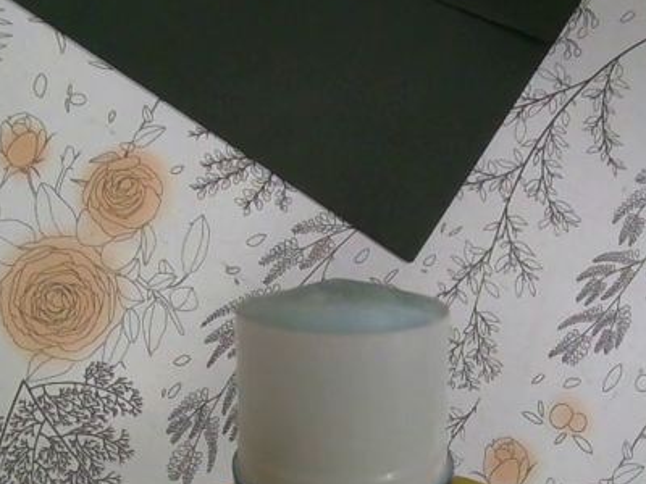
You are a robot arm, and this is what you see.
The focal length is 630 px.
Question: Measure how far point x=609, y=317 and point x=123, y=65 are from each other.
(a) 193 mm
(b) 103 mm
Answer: (a) 193 mm

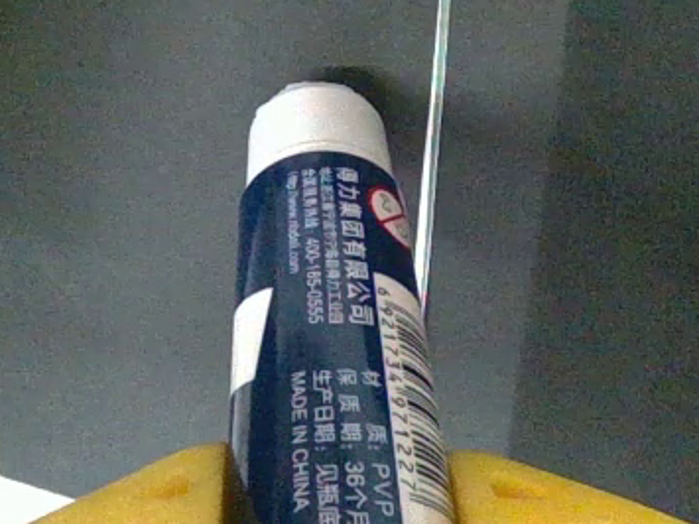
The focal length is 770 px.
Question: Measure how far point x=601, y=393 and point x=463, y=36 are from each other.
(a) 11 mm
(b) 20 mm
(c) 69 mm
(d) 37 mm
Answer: (c) 69 mm

